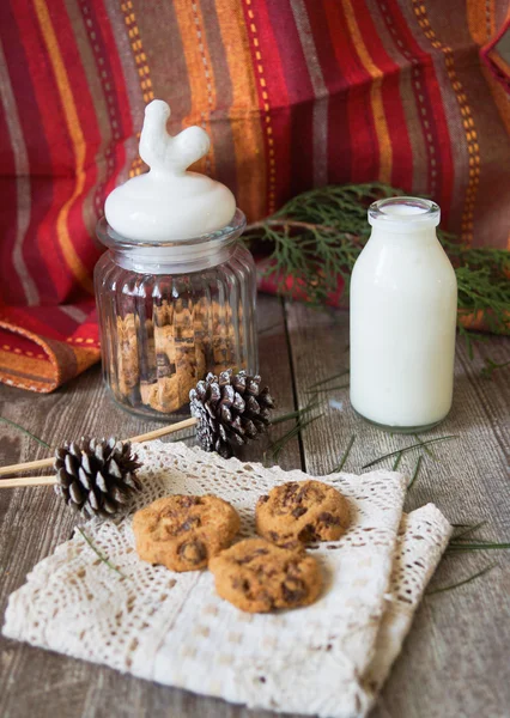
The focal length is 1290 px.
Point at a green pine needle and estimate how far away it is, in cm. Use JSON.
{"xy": [408, 449], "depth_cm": 77.9}
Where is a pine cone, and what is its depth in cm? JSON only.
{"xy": [230, 411], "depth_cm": 75.4}
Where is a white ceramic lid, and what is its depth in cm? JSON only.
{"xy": [169, 187], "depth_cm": 76.4}
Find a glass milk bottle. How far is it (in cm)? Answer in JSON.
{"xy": [404, 320], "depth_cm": 76.0}
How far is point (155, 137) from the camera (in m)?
0.760
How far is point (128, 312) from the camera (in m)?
0.808
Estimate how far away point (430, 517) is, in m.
0.683
